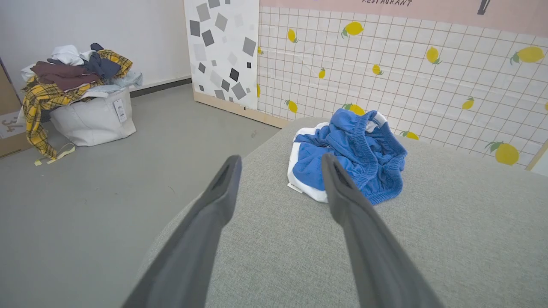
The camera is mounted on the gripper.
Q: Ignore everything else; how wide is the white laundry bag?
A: Edge to edge, the white laundry bag spans 22.4 centimeters.
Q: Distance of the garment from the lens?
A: The range from the camera to the garment is 30.9 centimeters.
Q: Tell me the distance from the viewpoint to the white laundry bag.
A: The distance between the camera and the white laundry bag comes out to 94.7 centimeters.
